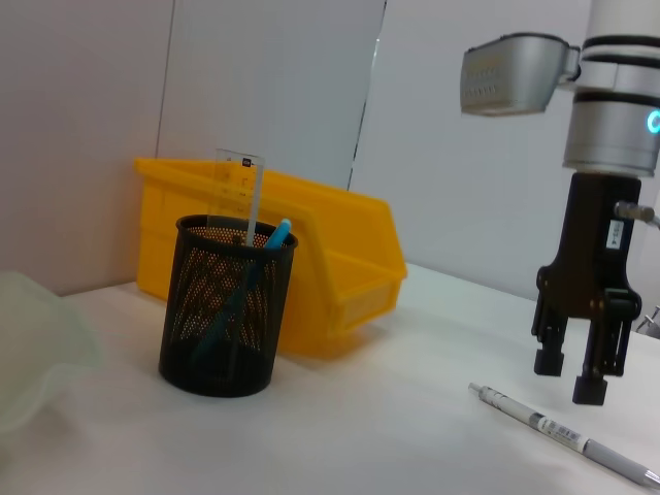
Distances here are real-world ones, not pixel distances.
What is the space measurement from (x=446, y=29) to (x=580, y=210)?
1.729 ft

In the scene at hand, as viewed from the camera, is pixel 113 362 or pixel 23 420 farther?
pixel 113 362

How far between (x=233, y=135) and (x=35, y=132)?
237 millimetres

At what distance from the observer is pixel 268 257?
15.55 inches

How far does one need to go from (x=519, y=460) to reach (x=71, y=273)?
0.382m

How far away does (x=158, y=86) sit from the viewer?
1.850 ft

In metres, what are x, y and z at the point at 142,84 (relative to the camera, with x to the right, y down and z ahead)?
(-0.157, -0.144, 0.549)

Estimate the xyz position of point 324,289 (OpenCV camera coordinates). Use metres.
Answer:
(0.001, 0.029, 0.466)

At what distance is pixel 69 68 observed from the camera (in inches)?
18.99

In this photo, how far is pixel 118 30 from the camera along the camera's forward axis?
20.12 inches

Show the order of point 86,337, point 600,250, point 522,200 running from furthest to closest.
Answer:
point 522,200, point 600,250, point 86,337

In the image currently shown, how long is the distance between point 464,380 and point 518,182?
395 millimetres

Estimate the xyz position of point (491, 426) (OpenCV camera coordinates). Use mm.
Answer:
(119, 125, 448)

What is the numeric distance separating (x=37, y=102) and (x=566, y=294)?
0.398 meters

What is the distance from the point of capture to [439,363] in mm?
546

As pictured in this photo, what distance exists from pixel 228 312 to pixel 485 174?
548mm

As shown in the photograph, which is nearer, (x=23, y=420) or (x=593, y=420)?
(x=23, y=420)

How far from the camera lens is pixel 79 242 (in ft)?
1.761

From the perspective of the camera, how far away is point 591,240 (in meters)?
0.398

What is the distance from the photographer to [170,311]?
16.49 inches

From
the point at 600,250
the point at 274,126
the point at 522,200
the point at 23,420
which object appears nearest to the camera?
the point at 23,420

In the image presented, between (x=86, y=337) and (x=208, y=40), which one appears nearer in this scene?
(x=86, y=337)

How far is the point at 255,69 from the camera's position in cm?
67.5
